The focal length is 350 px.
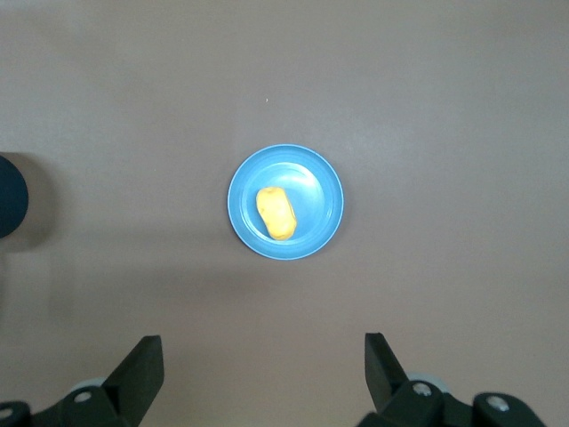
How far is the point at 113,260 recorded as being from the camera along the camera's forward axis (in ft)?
2.012

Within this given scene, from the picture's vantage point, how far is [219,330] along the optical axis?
626mm

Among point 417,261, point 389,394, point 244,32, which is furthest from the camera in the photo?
point 417,261

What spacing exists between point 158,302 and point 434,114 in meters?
0.586

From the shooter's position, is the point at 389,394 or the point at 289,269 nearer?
the point at 389,394

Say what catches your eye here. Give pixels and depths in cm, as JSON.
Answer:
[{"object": "plate", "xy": [316, 191], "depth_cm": 59.2}, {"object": "potato", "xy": [275, 211], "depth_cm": 56.0}]

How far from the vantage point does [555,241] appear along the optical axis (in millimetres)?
606

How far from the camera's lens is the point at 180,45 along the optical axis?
0.574 m

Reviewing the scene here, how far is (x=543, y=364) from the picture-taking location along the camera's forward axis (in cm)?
62.9

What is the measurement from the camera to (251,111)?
58.5 centimetres

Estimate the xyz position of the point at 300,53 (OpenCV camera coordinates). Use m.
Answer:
(0.024, -0.270, 0.575)

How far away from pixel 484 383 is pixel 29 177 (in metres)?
0.905

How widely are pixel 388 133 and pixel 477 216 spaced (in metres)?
0.216

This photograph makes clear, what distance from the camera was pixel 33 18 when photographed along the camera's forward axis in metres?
0.571

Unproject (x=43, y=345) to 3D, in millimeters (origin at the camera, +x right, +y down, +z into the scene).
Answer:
(-450, 241, 629)

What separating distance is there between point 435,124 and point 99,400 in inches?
24.09

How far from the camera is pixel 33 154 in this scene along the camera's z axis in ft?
1.951

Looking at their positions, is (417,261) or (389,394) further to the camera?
(417,261)
